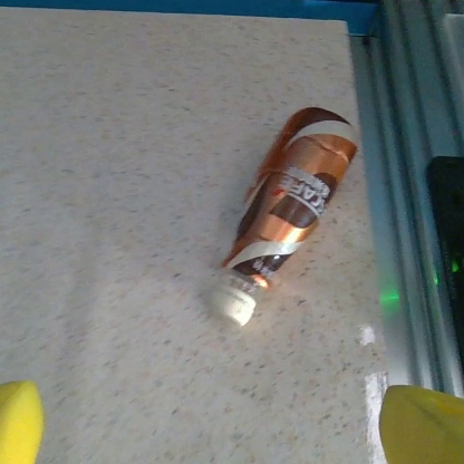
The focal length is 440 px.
**Question:** If the end effector travels 30 cm straight along where it's pointed, does it stop short of the brown plastic bottle at (x=308, y=160)? Reply YES or NO.
**Answer:** NO

**Question:** Need the left-right offset of the brown plastic bottle at (x=308, y=160) wrt the fingertips. I need it in cm.
**Answer:** right: 6.7

